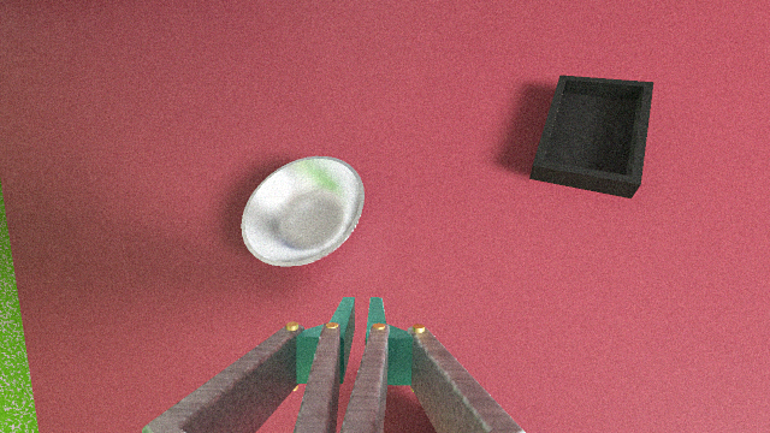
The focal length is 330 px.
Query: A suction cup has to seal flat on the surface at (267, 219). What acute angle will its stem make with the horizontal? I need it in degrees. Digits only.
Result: 44
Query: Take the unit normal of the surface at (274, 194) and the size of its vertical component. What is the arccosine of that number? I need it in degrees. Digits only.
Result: 53
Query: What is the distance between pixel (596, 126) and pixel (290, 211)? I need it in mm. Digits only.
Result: 243
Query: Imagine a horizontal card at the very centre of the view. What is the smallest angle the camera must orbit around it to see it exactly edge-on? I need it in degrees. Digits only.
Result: 56
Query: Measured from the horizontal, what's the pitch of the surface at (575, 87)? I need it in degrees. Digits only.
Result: 87
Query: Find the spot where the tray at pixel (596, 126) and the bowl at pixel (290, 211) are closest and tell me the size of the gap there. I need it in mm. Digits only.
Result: 117
